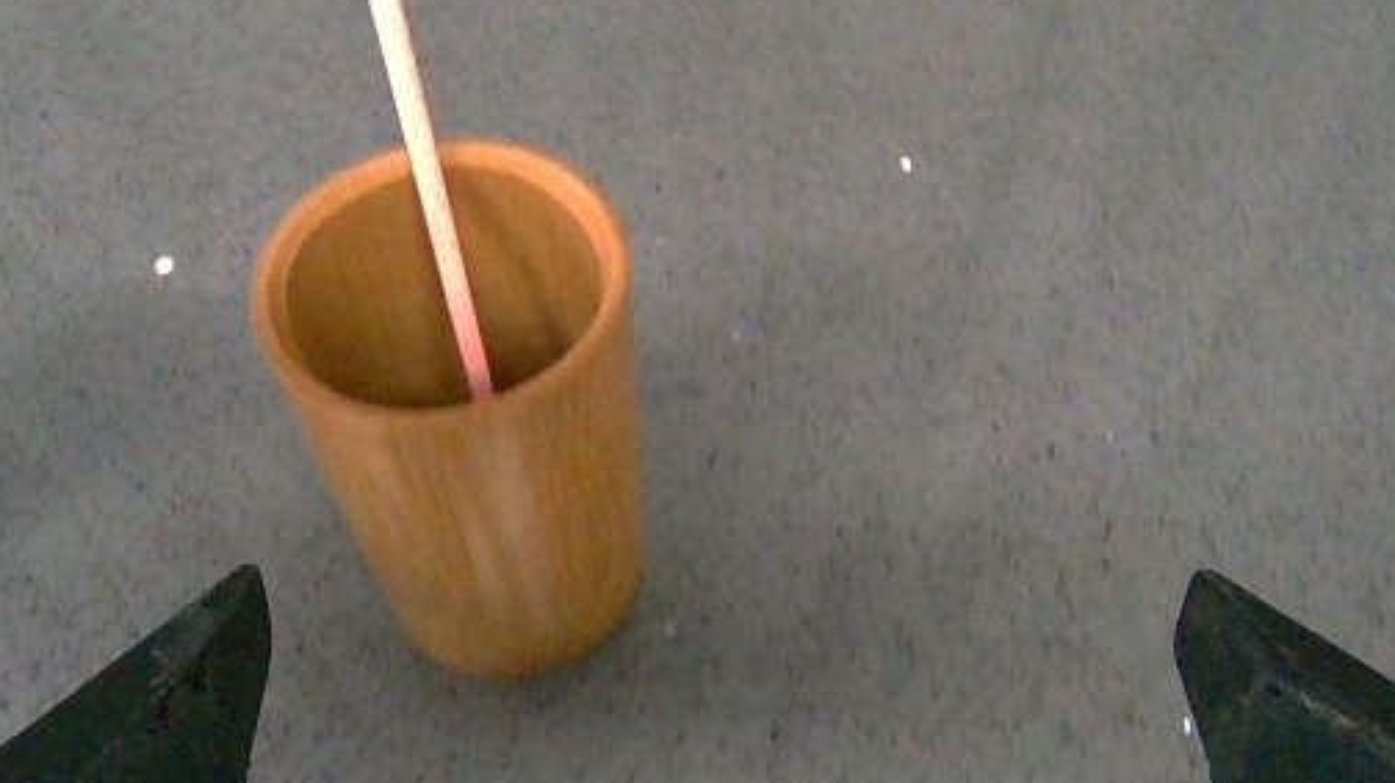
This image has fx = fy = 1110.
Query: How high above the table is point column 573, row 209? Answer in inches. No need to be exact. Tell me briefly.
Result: Point column 573, row 209 is 5 in above the table.
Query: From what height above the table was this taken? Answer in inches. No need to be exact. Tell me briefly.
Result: The camera is 12 in above the table.
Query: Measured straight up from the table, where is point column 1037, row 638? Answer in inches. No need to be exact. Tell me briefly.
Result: Measured up from the table, point column 1037, row 638 is at 0 in.
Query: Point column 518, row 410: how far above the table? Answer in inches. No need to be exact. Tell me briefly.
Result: Relative to the table, the height of point column 518, row 410 is 5 in.
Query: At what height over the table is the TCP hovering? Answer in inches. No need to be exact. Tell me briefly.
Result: To bring its tips level with the table, the hand must descend 8 in.
